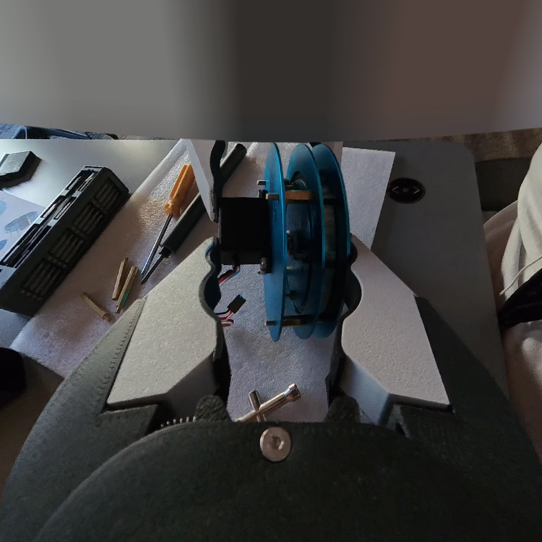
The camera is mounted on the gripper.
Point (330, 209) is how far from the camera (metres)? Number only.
0.119
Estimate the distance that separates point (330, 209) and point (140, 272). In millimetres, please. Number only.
214
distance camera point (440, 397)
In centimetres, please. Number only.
6.0
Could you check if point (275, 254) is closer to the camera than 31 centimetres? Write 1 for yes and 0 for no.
1
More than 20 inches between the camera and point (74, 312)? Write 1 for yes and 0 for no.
0
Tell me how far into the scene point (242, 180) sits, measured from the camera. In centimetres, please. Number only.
29.8
